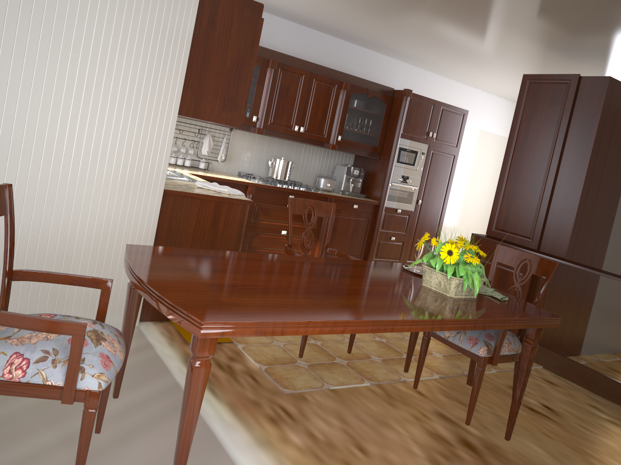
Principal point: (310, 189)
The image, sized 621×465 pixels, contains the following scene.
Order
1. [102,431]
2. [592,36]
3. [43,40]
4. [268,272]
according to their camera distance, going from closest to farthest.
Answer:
[268,272] → [102,431] → [43,40] → [592,36]

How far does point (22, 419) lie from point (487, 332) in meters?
1.92

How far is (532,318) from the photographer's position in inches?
81.2

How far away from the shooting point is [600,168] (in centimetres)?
408

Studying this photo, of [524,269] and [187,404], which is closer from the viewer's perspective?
[187,404]

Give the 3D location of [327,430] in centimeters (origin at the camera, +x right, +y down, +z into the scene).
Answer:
(8, 109, 242)

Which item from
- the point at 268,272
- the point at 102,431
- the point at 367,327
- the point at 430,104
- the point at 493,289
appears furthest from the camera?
the point at 430,104

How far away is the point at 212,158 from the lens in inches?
207

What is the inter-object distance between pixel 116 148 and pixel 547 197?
3.22 m

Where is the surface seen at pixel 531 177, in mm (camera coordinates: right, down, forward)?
(1789, -102, 4339)

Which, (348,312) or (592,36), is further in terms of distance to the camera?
(592,36)

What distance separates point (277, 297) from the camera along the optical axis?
1.64 metres

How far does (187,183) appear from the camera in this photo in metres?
3.71

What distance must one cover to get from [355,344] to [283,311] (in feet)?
7.24

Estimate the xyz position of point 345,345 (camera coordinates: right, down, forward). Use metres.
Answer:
(0.23, 1.03, 3.53)

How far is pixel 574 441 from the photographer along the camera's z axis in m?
2.83

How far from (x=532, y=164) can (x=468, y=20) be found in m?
1.26

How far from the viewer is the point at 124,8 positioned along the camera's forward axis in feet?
8.37

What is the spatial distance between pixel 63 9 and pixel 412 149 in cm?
422

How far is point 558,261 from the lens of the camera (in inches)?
153

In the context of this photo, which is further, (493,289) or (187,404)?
(493,289)

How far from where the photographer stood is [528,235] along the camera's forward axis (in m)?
4.30

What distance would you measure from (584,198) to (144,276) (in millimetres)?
3563
